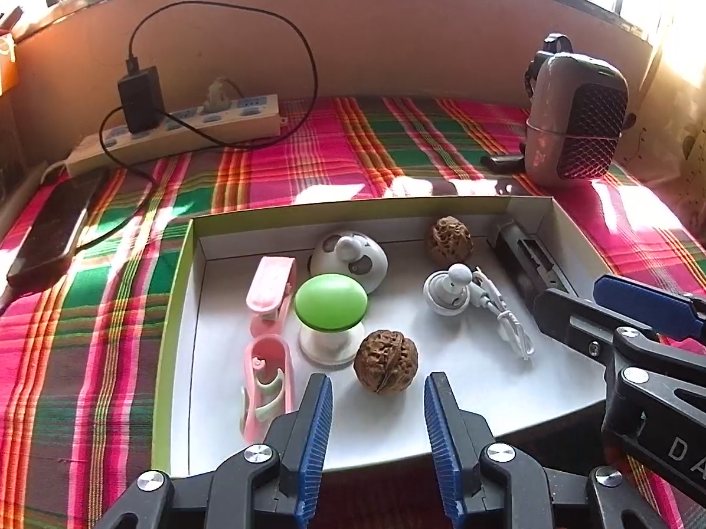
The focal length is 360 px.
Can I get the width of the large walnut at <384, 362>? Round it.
3cm

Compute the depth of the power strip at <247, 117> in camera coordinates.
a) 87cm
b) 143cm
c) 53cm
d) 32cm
d

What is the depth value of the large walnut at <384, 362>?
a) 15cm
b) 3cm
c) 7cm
a

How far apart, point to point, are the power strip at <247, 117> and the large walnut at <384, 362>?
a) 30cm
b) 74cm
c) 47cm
a

